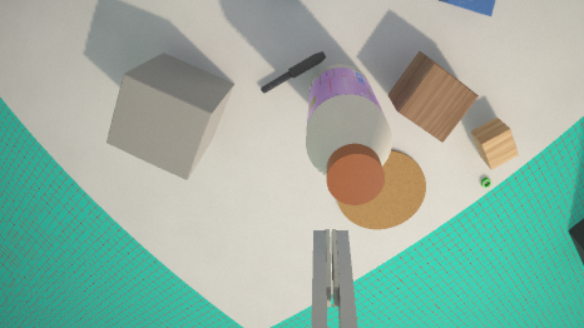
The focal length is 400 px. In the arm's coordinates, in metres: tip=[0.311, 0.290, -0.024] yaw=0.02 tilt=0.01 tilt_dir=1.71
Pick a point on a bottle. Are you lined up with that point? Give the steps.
Bottle: pixel (347, 134)
Spot straight below the gripper: (327, 174)
Gap right in the picture ≈ 0.011 m
Gap up in the picture ≈ 0.012 m
Picture right, in the arm's axes = (cos(yaw), sin(yaw)) = (cos(0.02), sin(0.02)) = (1.000, 0.020)
Picture up, in the arm's axes = (-sin(yaw), cos(yaw)) = (-0.020, 1.000)
Move = gap right · picture right + gap up · picture up = 0.011 · (1.000, 0.020) + 0.012 · (-0.020, 1.000) = (0.011, 0.012) m
New position = tip + move = (0.311, 0.290) + (0.011, 0.012) = (0.322, 0.302) m
Length of the move = √(0.011² + 0.012²) = 0.016 m
Lined up (within 0.02 m)? 0.016 < 0.02, so yes
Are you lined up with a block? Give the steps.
Block: pixel (431, 97)
Spot straight below the gripper: (327, 174)
Gap right in the picture ≈ 0.083 m
Gap up in the picture ≈ 0.009 m
Picture right, in the arm's axes = (cos(yaw), sin(yaw)) = (cos(0.02), sin(0.02)) = (1.000, 0.020)
Picture up, in the arm's axes = (-sin(yaw), cos(yaw)) = (-0.020, 1.000)
Move = gap right · picture right + gap up · picture up = 0.083 · (1.000, 0.020) + 0.009 · (-0.020, 1.000) = (0.083, 0.011) m
New position = tip + move = (0.311, 0.290) + (0.083, 0.011) = (0.394, 0.301) m
Length of the move = √(0.083² + 0.011²) = 0.084 m
Lined up (within 0.02 m)? 0.084 ≥ 0.02, so no
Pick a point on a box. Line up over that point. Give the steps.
Box: pixel (168, 113)
Spot straight below the gripper: (327, 174)
Gap right in the picture ≈ -0.112 m
Gap up in the picture ≈ 0.006 m
Picture right, in the arm's axes = (cos(yaw), sin(yaw)) = (cos(0.02), sin(0.02)) = (1.000, 0.020)
Picture up, in the arm's axes = (-sin(yaw), cos(yaw)) = (-0.020, 1.000)
Move = gap right · picture right + gap up · picture up = -0.112 · (1.000, 0.020) + 0.006 · (-0.020, 1.000) = (-0.112, 0.004) m
New position = tip + move = (0.311, 0.290) + (-0.112, 0.004) = (0.199, 0.294) m
Length of the move = √((-0.112)² + 0.004²) = 0.112 m
Lined up before the move (within 0.02 m)? 0.112 ≥ 0.02, so no
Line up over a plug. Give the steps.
Plug: pixel (296, 70)
Spot straight below the gripper: (327, 174)
Gap right in the picture ≈ -0.024 m
Gap up in the picture ≈ 0.019 m
Picture right, in the arm's axes = (cos(yaw), sin(yaw)) = (cos(0.02), sin(0.02)) = (1.000, 0.020)
Picture up, in the arm's axes = (-sin(yaw), cos(yaw)) = (-0.020, 1.000)
Move = gap right · picture right + gap up · picture up = -0.024 · (1.000, 0.020) + 0.019 · (-0.020, 1.000) = (-0.024, 0.019) m
New position = tip + move = (0.311, 0.290) + (-0.024, 0.019) = (0.287, 0.309) m
Length of the move = √((-0.024)² + 0.019²) = 0.031 m
Lined up before the move (within 0.02 m)? 0.031 ≥ 0.02, so no
